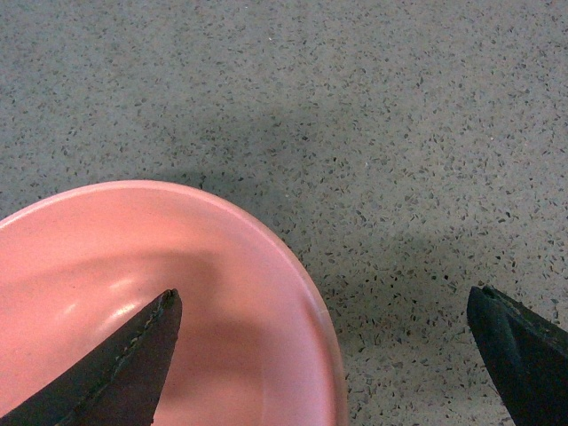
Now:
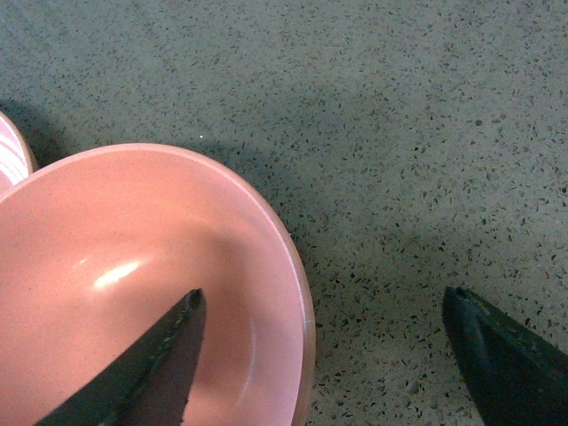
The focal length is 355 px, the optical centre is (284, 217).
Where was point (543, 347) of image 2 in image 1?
on the gripper
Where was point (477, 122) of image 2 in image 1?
[124, 106]
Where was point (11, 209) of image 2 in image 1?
out of view
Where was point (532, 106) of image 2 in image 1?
[166, 89]
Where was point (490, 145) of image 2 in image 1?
[129, 123]
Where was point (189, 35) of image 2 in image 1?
out of view
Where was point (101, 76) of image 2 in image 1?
out of view
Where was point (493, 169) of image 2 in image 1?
[127, 141]
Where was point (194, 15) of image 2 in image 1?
out of view
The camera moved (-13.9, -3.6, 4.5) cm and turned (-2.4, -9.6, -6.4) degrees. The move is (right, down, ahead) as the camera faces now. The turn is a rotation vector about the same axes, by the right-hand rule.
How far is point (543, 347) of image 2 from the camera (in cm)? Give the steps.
Same point in image 1: it moves with the camera, so can't triangulate
Estimated depth ≈ 7.3 cm
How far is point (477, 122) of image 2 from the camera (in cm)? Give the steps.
Same point in image 1: (124, 106)
Lens distortion: small
Without the rotation = (124, 106) rotated by (2.4, 9.6, 6.4) degrees = (203, 83)
Parallax in x = 203 - 477 = -274 px
Pixels from centre = 203 - 284 = -81 px
Depth = (focal length * move right - pixels from centre * move ahead) / parallax = (355 * (-13.9) - (-81) * 4.5) / (-274) = (-4934.5 - (-364.5)) / (-274) = -4570 / (-274) = 16.7 cm
